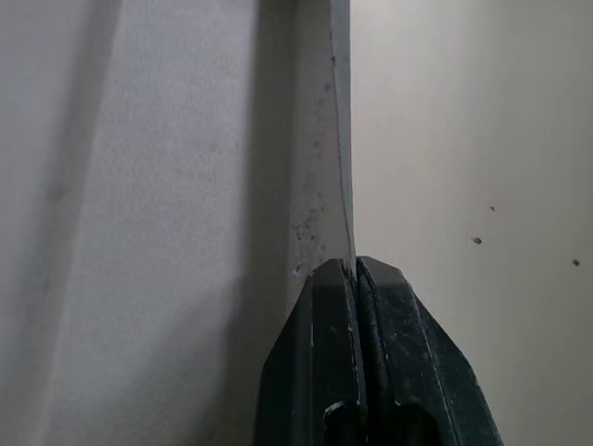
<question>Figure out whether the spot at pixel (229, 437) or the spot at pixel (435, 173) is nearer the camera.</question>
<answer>spot at pixel (229, 437)</answer>
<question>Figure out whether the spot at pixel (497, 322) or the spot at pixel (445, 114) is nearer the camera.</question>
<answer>spot at pixel (497, 322)</answer>
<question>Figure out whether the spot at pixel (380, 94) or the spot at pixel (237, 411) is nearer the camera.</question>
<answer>spot at pixel (237, 411)</answer>
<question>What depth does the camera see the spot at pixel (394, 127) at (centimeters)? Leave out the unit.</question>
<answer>14.3</answer>
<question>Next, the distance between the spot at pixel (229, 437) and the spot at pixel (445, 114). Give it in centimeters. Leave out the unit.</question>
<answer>12.4</answer>
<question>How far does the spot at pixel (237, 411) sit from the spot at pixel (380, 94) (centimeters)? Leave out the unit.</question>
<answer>10.8</answer>
